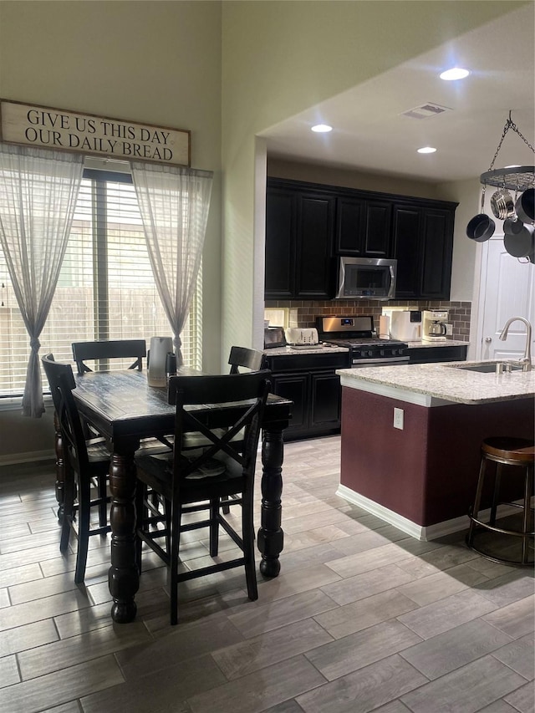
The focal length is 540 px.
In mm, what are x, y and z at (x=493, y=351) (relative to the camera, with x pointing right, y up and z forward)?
(2576, 57, 6145)

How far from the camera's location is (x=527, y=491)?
2854 mm

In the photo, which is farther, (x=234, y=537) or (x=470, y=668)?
(x=234, y=537)

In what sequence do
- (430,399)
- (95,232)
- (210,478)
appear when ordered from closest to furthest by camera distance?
(210,478), (430,399), (95,232)

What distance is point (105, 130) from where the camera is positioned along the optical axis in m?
4.32

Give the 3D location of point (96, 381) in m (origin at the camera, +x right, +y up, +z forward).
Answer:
(-1.03, -0.15, 3.25)

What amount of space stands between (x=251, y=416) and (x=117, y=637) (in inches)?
41.3

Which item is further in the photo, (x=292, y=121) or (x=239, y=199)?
(x=239, y=199)

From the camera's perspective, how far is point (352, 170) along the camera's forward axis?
5.55 m

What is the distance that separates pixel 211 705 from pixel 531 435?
272cm

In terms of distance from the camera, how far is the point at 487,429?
333 centimetres

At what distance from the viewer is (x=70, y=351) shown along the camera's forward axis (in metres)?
4.45

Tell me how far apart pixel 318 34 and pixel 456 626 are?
349 cm

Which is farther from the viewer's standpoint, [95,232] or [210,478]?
[95,232]

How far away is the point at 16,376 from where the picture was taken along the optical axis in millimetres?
4273

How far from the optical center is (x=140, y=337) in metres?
4.75

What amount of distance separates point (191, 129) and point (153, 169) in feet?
1.82

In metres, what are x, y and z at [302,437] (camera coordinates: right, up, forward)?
(0.33, -0.78, 5.16)

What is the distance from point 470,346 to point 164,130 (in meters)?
3.94

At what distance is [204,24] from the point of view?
4684 millimetres

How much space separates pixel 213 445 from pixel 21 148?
3.02 meters

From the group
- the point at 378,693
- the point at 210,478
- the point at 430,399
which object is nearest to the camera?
the point at 378,693

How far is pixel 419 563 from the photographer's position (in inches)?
112
